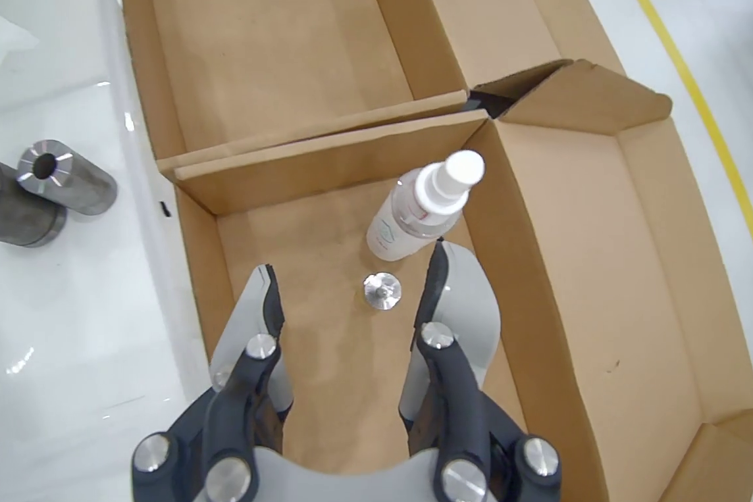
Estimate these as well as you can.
Query: Would the small shiny disc make it through a 1.8 centimetres-wide passage?
Result: no
Query: Compare the bin with the bottle: which one is closer to the camera?
Result: bottle
